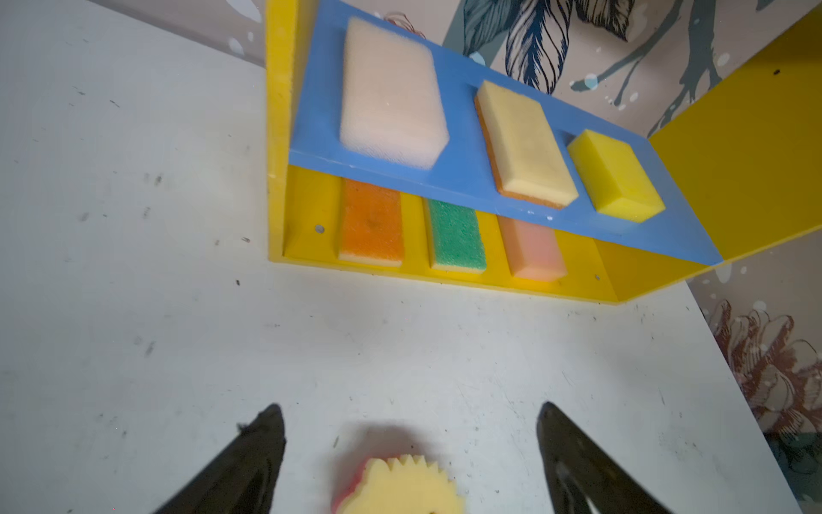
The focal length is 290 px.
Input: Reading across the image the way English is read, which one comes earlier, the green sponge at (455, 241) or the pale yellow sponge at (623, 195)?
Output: The green sponge
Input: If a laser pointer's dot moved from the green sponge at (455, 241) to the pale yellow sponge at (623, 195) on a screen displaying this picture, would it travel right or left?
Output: Right
